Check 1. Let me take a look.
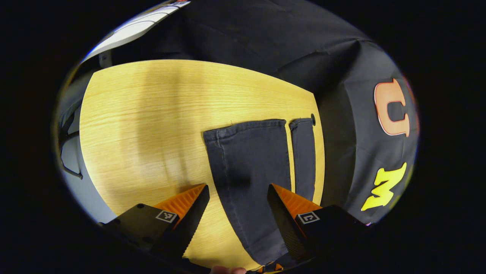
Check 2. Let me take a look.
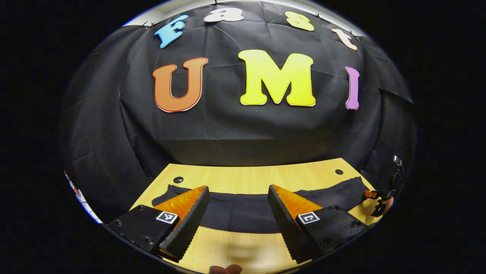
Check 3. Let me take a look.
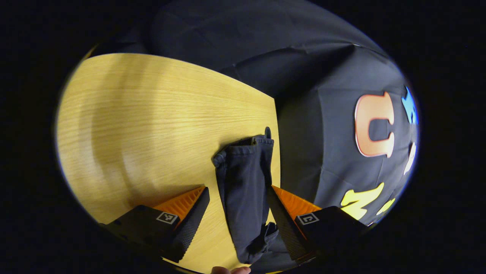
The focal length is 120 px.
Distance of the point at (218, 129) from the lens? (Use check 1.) 152mm
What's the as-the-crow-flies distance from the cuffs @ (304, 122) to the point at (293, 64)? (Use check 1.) 422mm
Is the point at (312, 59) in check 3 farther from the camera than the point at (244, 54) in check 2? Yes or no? No
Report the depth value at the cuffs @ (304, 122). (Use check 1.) 324mm
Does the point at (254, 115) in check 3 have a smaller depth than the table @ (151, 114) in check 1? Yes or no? No
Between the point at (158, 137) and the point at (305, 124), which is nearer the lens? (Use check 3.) The point at (158, 137)
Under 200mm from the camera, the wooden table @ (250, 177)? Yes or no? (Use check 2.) No
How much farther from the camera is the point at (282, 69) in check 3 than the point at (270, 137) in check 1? 170mm
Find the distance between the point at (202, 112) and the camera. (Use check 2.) 495mm
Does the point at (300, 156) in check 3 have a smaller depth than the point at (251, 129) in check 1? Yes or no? No
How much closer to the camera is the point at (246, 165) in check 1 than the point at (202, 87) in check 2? 276mm
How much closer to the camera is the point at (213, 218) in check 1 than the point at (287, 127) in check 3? 297mm
